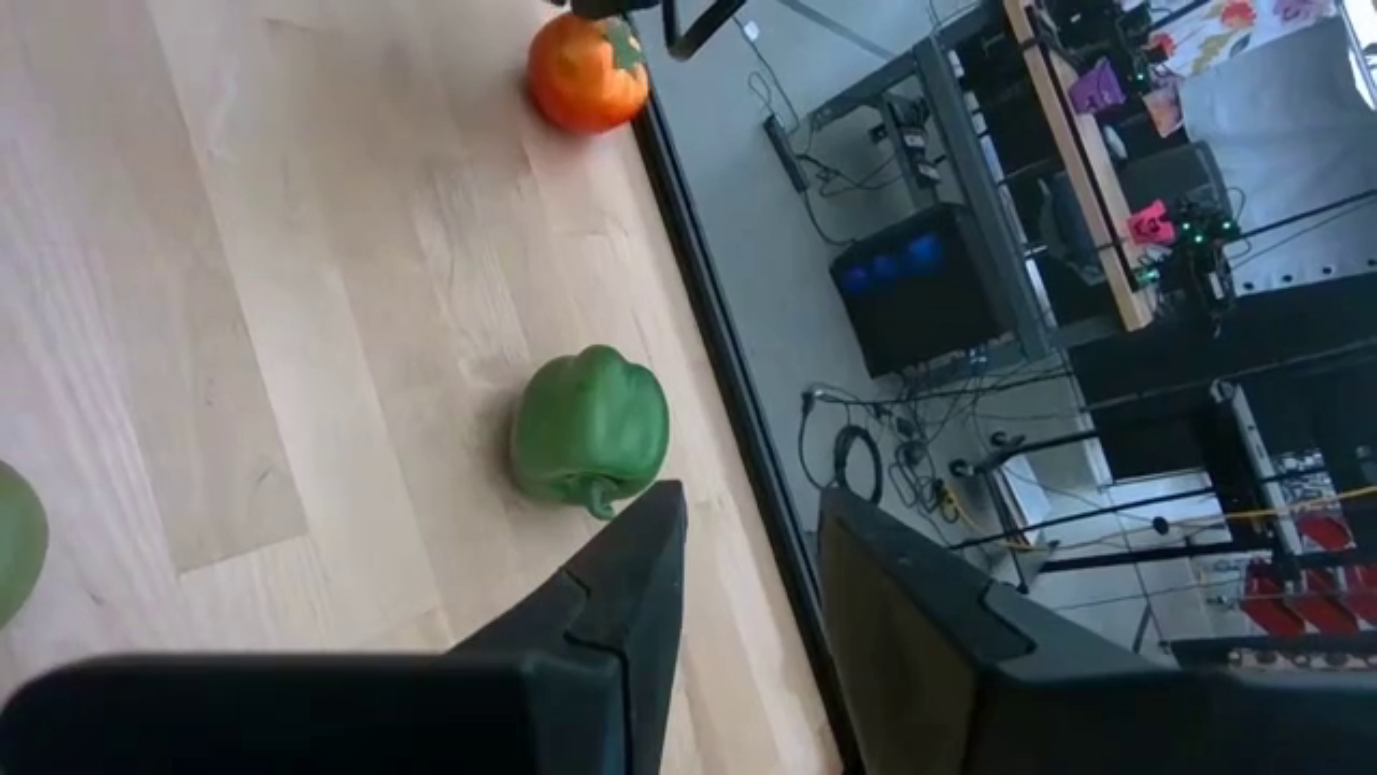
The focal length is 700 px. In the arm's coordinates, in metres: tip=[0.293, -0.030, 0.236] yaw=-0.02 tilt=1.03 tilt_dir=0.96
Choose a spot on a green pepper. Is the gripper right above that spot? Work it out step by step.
Green pepper: at (590, 429)
Going straight down, the gripper lands at: (294, 630)
Error right in the image ≈ 0.095 m
Error up in the image ≈ 0.096 m
Image right, in the arm's axes = (cos(yaw), sin(yaw)) = (cos(-0.02), sin(-0.02)) = (1.000, -0.020)
Image up, in the arm's axes = (-sin(yaw), cos(yaw)) = (0.020, 1.000)
Move = error right · image right + error up · image up = 0.095 · (1.000, -0.020) + 0.096 · (0.020, 1.000) = (0.097, 0.094) m
Goal = tip + move = (0.293, -0.030) + (0.097, 0.094) = (0.390, 0.064) m
Length of the move = √(0.097² + 0.094²) = 0.135 m
Lined up (within 0.02 m)? 0.135 ≥ 0.02, so no
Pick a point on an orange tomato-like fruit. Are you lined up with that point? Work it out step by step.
Orange tomato-like fruit: at (586, 63)
Going straight down, the gripper lands at: (294, 630)
Error right in the image ≈ 0.077 m
Error up in the image ≈ 0.340 m
Image right, in the arm's axes = (cos(yaw), sin(yaw)) = (cos(-0.02), sin(-0.02)) = (1.000, -0.020)
Image up, in the arm's axes = (-sin(yaw), cos(yaw)) = (0.020, 1.000)
Move = error right · image right + error up · image up = 0.077 · (1.000, -0.020) + 0.340 · (0.020, 1.000) = (0.084, 0.338) m
Goal = tip + move = (0.293, -0.030) + (0.084, 0.338) = (0.377, 0.308) m
Length of the move = √(0.084² + 0.338²) = 0.348 m
Lined up (within 0.02 m)? 0.348 ≥ 0.02, so no
